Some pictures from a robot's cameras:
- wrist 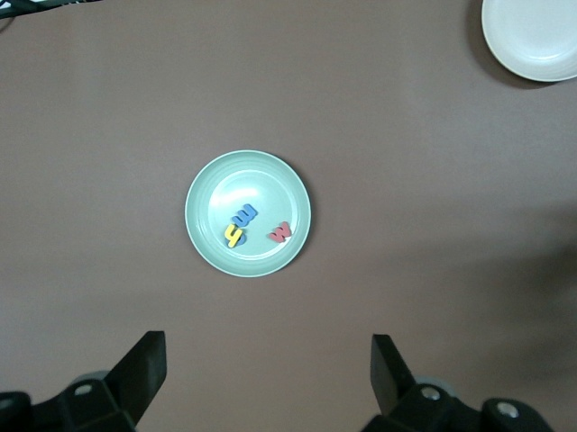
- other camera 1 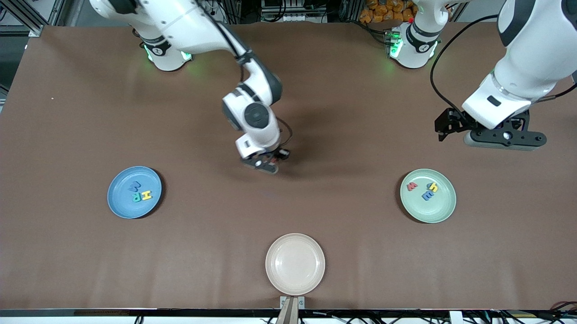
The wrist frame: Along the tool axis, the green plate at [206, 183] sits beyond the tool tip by 40.4 cm.
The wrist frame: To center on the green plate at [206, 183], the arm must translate left.
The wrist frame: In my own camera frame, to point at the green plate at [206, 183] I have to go up.
